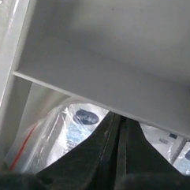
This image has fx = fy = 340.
Taking depth into account, what's the distance between the grey divided tray at pixel [149, 5] and the surface at [173, 118] (inches)? Answer in a sentence.
=> They're about 1.7 inches apart.
Pick the farther one: the surface at [76, 120] or the grey divided tray at pixel [149, 5]. Answer in a sentence.
=> The surface at [76, 120] is further.
Is the surface at [158, 24] out past 10 inches from the camera? (yes/no)
=> no
What is the depth value of the surface at [173, 118] (inches)? Answer in a sentence.
=> The depth is 4.7 inches.
From the camera, how far is the surface at [120, 67] (inches)? Answer in a sentence.
=> It's 5.5 inches away.
How far from the camera would you say the surface at [159, 135] is (inches)? Tell me briefly.
=> Somewhere near 5.7 inches.
I want to know how far the surface at [180, 105] is from the camera. I need it in inches. Tell me briefly.
=> 5.1 inches from the camera.
Along the viewing direction, how far away is the surface at [135, 107] (inches)? Tell me briefly.
=> About 4.7 inches from the camera.
